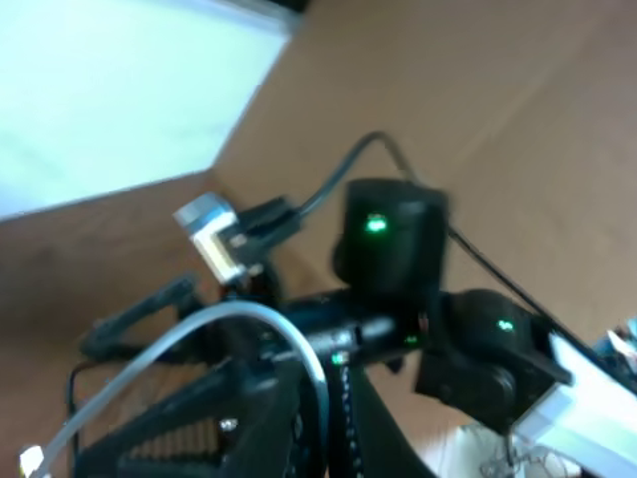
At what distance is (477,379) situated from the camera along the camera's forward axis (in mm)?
247

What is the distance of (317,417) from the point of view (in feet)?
0.258

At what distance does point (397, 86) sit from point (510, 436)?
659 millimetres

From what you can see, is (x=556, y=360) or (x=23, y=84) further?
(x=23, y=84)

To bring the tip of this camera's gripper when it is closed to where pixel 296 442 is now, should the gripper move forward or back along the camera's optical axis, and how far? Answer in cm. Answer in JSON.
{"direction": "back", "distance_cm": 2.4}

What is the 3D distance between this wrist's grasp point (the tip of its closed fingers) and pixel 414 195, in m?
0.174

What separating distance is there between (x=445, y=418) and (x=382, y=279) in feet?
2.574

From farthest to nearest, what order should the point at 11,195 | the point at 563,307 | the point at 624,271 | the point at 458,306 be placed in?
the point at 563,307 > the point at 624,271 > the point at 11,195 > the point at 458,306

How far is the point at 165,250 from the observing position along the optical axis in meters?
0.753

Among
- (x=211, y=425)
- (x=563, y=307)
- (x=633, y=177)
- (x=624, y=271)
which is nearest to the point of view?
(x=211, y=425)

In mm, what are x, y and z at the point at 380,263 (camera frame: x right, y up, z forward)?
(36, -14, 254)

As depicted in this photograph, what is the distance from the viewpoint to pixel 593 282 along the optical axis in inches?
29.67

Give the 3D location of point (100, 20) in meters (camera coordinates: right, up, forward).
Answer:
(-0.245, 0.245, 0.483)

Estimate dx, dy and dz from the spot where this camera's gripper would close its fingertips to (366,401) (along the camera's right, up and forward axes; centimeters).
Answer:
(0.8, 0.5, -1.9)

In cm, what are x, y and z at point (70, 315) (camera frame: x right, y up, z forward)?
(-32.4, -10.0, 56.5)

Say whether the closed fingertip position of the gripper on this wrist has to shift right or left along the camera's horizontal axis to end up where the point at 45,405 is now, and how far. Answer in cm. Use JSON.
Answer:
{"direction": "left", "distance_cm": 30.1}

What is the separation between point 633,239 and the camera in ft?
2.330

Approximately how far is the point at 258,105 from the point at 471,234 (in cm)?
50.7

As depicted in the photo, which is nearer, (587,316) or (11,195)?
(11,195)

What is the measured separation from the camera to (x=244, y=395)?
0.628ft

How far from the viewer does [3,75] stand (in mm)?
441

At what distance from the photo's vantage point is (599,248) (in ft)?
2.414

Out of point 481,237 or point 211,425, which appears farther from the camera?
point 481,237

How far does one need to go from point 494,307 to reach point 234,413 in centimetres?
17.4

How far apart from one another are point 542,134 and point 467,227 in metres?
0.204

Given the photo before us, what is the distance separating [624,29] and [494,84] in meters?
0.191

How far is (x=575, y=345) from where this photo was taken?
0.944ft
